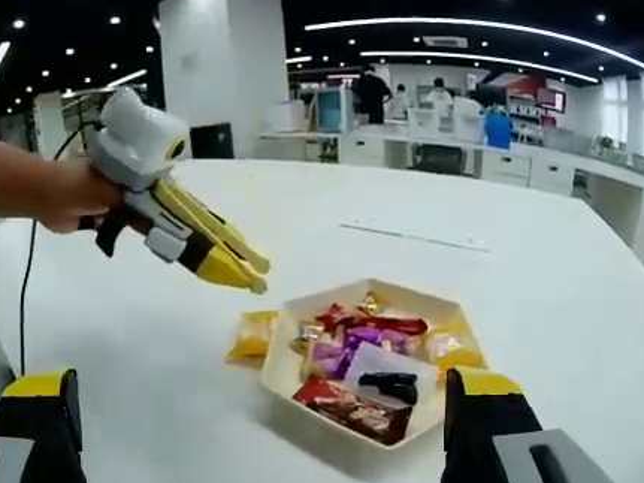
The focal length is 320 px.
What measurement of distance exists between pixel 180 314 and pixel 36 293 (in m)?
0.29

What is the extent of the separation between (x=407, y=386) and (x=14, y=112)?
7.09 meters

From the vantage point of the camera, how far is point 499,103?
4.56 meters

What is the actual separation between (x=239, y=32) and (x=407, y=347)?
3241 millimetres

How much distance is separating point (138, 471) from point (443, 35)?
6627 mm

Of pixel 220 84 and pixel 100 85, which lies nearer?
pixel 220 84

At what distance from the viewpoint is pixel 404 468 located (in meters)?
0.19

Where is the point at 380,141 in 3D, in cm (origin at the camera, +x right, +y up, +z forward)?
(48.1, 78.2, 239.5)

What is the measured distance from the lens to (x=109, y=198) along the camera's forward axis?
22.2cm

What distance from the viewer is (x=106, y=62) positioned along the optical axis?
404.7 cm

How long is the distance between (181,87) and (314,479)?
3.54 m

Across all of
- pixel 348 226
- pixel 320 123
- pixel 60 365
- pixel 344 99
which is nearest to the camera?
pixel 60 365

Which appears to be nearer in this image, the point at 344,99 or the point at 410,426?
the point at 410,426

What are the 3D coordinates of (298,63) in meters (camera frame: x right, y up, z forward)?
(-0.344, 3.494, 5.516)

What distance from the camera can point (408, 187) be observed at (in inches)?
35.95

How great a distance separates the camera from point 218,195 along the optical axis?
2.855ft

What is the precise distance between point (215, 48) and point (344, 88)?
136.7 cm

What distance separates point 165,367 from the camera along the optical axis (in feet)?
0.89

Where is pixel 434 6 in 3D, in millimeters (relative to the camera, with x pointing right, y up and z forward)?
(1945, 3543, 3681)

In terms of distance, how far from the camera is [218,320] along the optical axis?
351mm

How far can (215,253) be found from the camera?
25.9 cm

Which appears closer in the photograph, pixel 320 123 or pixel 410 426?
pixel 410 426

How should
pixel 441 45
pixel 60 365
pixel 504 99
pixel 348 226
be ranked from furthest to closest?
pixel 441 45 > pixel 504 99 > pixel 348 226 > pixel 60 365
